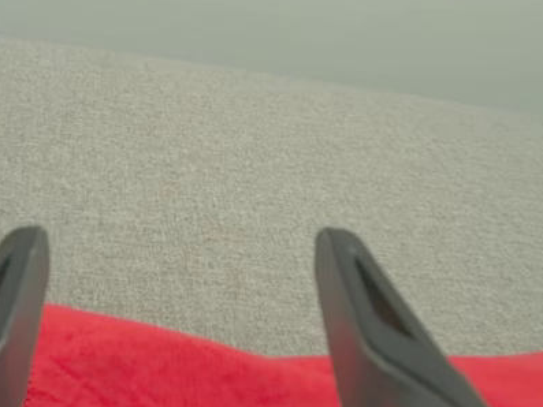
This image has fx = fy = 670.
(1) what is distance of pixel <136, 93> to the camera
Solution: Approximately 349mm
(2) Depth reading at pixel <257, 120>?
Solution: Approximately 362mm
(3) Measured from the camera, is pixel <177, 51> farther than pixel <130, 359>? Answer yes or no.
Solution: Yes
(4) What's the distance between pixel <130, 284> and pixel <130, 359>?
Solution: Approximately 64mm
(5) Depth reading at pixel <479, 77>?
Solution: Approximately 786mm
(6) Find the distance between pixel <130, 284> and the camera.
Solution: Approximately 228mm
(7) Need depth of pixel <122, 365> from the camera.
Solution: Approximately 165mm
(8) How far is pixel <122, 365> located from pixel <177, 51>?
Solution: Approximately 572mm
